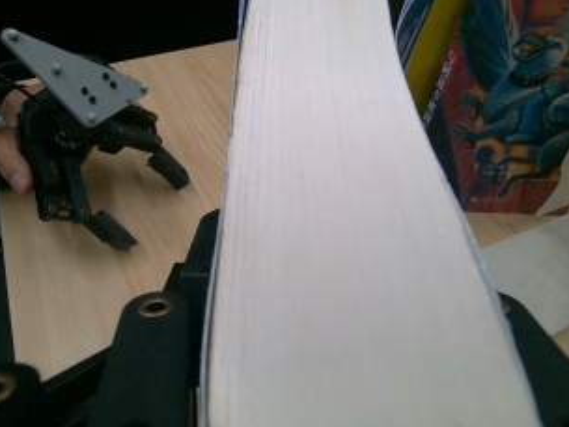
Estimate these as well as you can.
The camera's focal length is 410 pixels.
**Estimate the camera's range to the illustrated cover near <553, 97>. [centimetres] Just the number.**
31.6

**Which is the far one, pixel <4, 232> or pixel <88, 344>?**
pixel <4, 232>

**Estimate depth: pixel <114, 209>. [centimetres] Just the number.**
36.0

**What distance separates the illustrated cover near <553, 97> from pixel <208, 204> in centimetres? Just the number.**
29.3

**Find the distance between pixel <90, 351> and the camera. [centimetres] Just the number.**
27.6

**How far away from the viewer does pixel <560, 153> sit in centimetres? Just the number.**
35.8

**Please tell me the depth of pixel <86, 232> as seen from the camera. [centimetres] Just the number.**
34.1

